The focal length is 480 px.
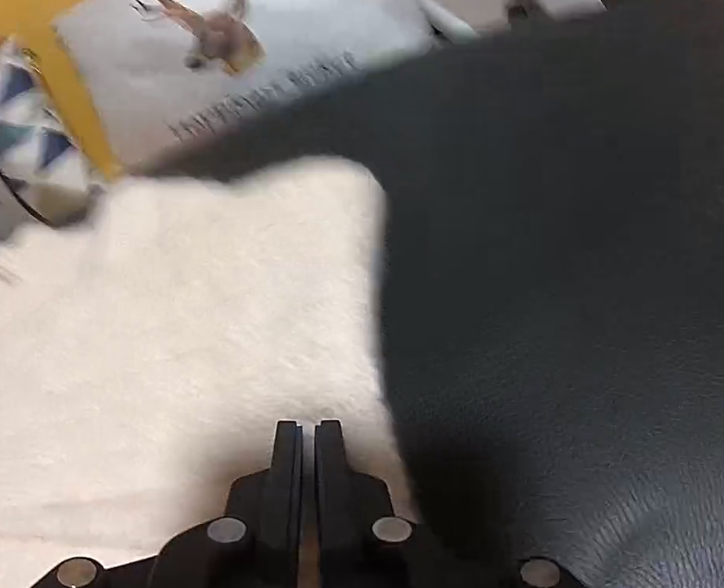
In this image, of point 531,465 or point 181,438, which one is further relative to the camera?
point 181,438

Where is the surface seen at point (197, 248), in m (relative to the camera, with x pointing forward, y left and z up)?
(0.209, 0.074, 0.021)

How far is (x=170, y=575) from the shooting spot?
6.1 cm

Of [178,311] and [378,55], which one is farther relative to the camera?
[378,55]

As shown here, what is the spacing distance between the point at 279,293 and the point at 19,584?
6.28 inches

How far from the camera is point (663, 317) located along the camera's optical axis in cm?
11.8

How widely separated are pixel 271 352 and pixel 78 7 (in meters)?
0.78

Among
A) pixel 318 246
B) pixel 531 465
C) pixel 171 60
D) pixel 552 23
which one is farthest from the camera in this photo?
pixel 171 60

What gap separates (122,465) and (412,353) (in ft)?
0.37

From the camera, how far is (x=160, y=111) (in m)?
0.60

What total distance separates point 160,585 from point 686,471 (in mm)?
114

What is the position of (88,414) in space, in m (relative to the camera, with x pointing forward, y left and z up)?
(0.171, 0.112, -0.050)

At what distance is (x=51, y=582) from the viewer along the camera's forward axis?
5.6 centimetres

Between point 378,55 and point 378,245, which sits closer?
point 378,245

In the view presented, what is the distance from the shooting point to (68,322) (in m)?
0.21

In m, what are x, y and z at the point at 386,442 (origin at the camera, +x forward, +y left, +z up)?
(0.125, -0.007, -0.040)

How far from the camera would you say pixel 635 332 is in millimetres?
119

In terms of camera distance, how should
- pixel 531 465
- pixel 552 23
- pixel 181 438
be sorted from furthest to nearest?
pixel 552 23 > pixel 181 438 > pixel 531 465

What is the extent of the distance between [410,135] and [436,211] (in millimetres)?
54

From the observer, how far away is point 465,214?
0.17 metres

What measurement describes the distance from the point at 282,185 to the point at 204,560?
0.17m

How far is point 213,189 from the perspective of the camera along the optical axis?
0.23m

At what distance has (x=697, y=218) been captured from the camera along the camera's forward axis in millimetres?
132
